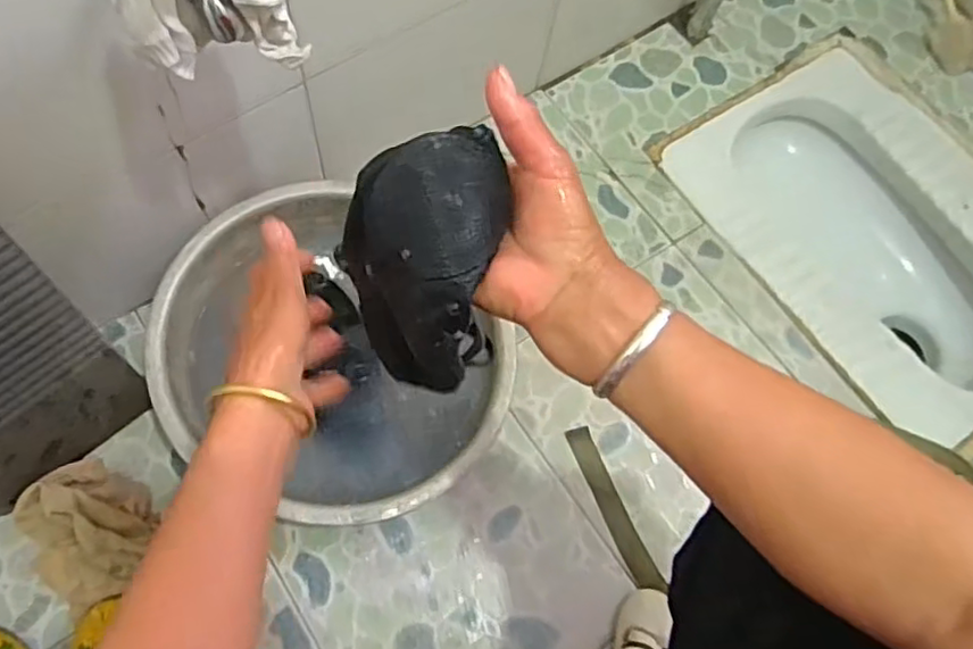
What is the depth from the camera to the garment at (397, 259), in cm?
38.8
